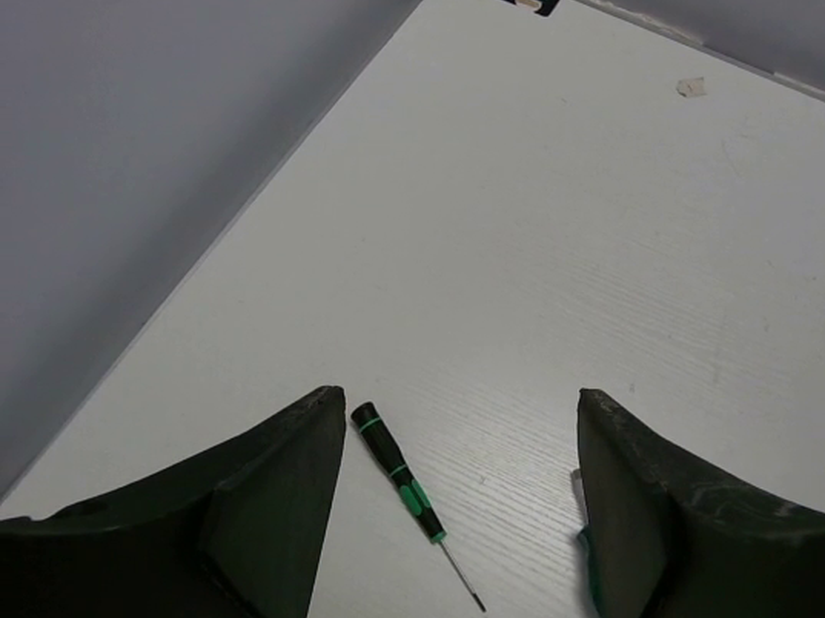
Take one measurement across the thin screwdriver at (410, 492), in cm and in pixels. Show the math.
Actual span ≈ 14.7 cm
Endpoints: (359, 408), (484, 612)
Apparent span = √((484 − 359)² + (612 − 408)²) = 239 px
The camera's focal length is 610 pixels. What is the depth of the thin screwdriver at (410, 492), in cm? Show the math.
Distance from the camera = focal length × actual span ÷ apparent span = 610 × 14.7 ÷ 239 = 37.5 cm
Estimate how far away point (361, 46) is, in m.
0.569
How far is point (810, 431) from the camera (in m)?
0.420
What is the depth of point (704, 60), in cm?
56.9
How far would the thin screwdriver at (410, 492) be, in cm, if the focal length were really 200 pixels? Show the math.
Distance from the camera = focal length × actual span ÷ apparent span = 200 × 14.7 ÷ 239 = 12.3 cm
